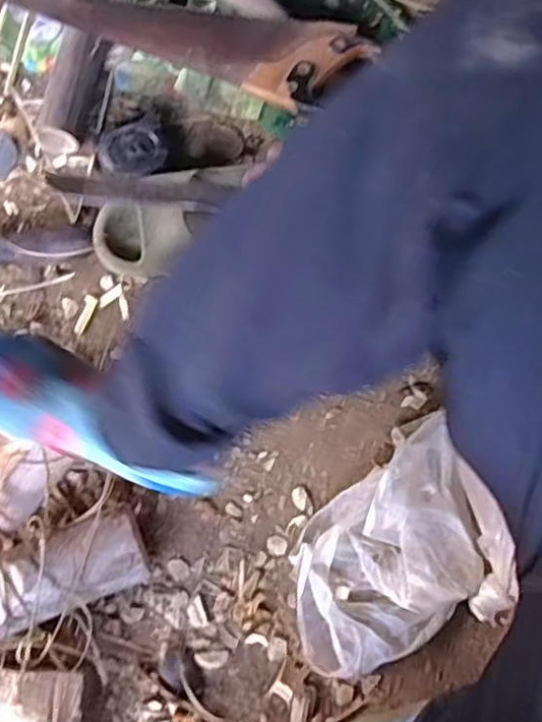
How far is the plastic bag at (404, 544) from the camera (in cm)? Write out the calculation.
Endpoints: (295, 612), (508, 526)
True size ≈ 22.2 cm
Apparent size = sqrt((508 - 295)^2 + (612 - 526)^2) = 230 px
Focal length ≈ 650 px
Distance from the camera = focal length * true size / apparent size = 650 * 22.2 / 230 = 62.7 cm
